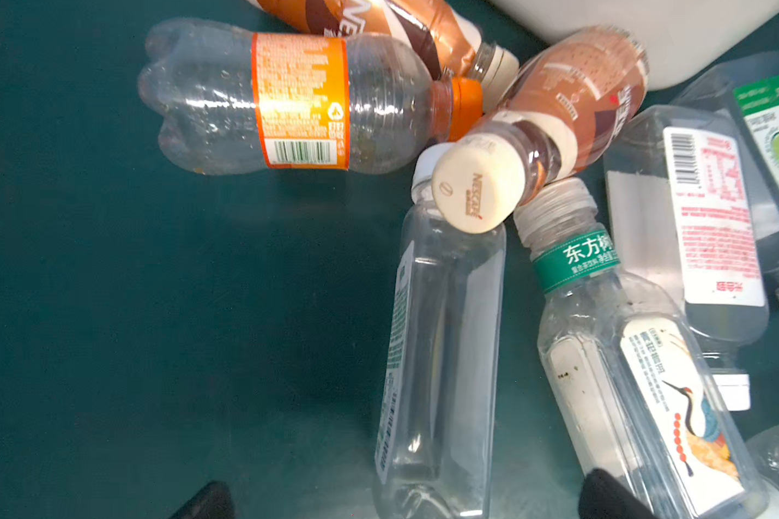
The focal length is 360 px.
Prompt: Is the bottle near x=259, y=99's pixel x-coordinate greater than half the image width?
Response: no

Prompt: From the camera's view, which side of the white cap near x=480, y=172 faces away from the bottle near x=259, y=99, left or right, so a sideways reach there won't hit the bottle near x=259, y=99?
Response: right

